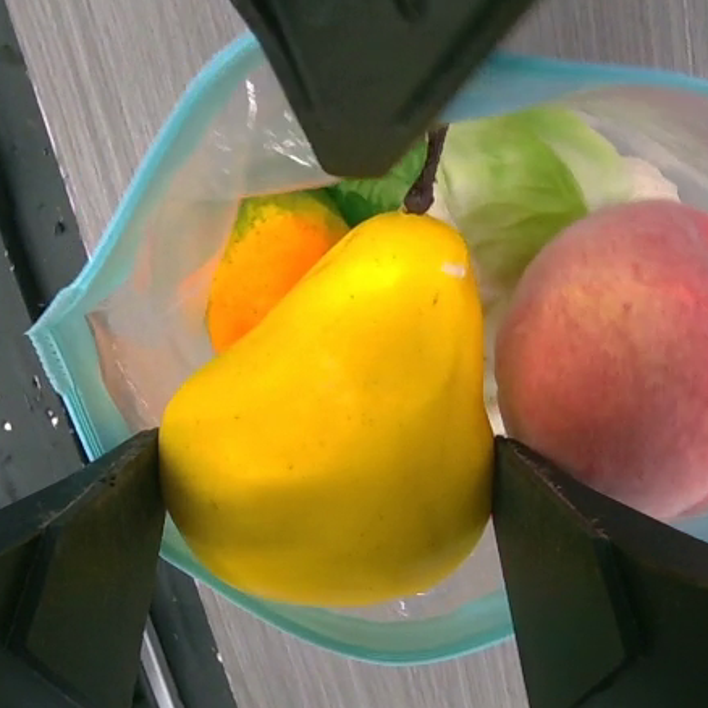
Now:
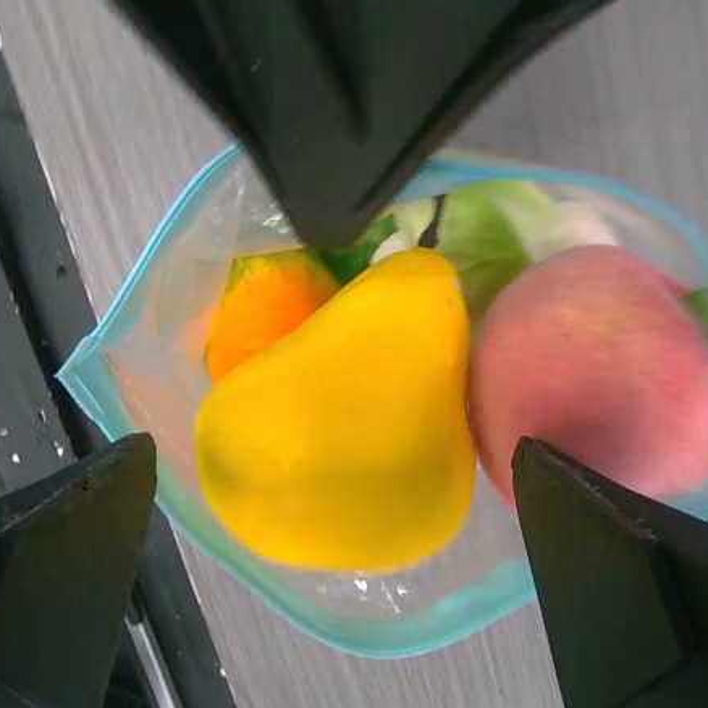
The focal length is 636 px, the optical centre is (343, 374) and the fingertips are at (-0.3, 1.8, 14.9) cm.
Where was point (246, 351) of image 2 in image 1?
[251, 315]
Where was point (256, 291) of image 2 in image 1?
[266, 243]
